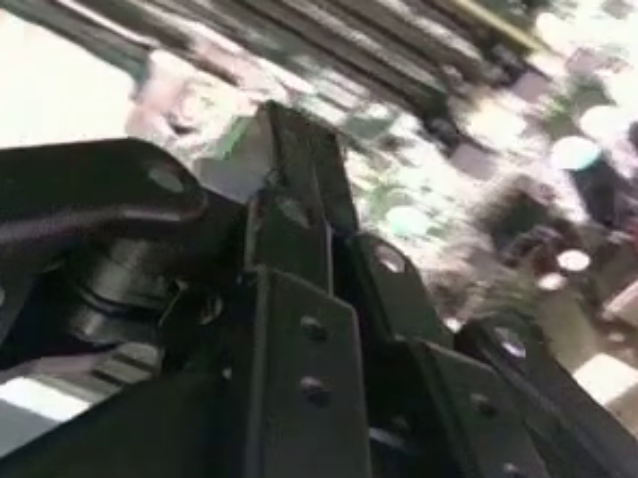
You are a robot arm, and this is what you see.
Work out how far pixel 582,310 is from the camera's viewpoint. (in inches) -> 9.0 inches
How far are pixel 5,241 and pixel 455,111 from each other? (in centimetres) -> 12.4 centimetres
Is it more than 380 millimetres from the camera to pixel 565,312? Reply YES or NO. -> NO
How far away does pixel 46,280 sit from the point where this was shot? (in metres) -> 0.104 metres
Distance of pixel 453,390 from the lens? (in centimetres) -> 9.5 centimetres
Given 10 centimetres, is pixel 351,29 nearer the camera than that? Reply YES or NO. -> NO
